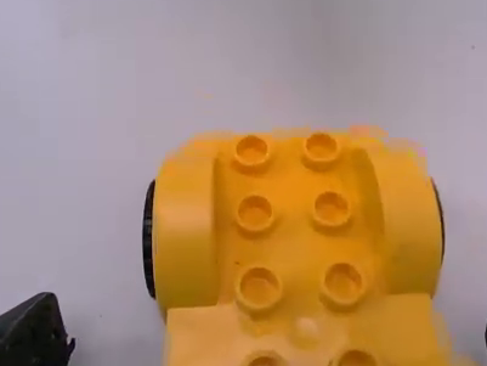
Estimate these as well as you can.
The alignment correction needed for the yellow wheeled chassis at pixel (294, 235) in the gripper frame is 0.4 cm right and 1.2 cm up.
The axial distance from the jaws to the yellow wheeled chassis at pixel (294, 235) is 1.1 cm.
